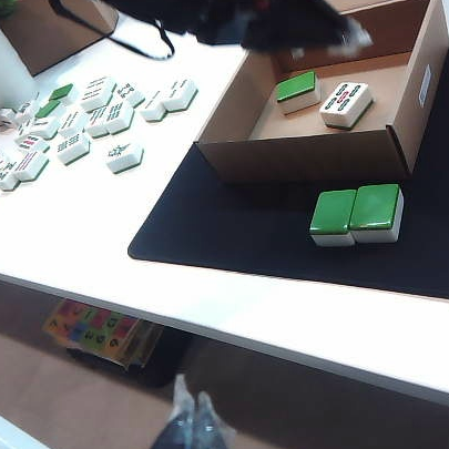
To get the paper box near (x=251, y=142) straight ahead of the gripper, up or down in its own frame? down
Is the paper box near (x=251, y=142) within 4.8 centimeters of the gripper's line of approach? No.
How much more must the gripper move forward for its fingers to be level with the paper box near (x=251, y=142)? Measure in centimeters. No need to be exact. 36
